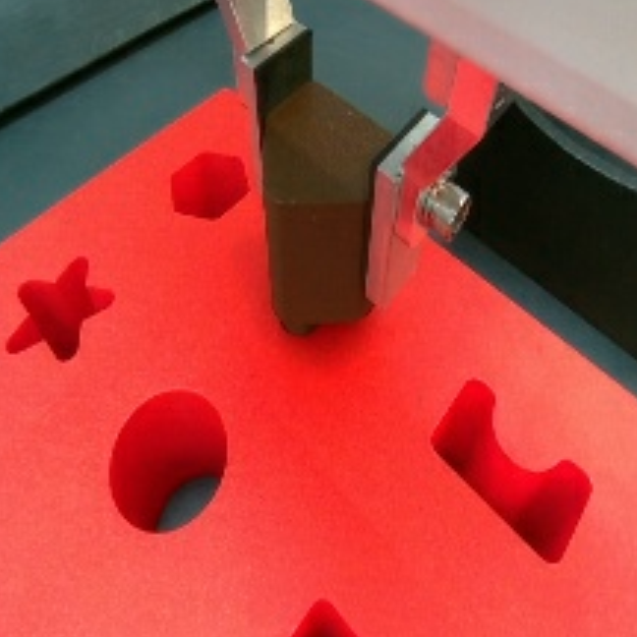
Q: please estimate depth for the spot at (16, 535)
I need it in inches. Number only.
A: 5.0
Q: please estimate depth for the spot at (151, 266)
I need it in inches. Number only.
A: 6.9
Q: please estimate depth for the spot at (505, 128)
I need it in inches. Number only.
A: 8.6
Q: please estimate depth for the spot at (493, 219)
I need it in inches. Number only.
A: 9.3
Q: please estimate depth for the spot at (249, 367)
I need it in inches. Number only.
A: 6.1
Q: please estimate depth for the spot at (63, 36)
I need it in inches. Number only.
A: 12.1
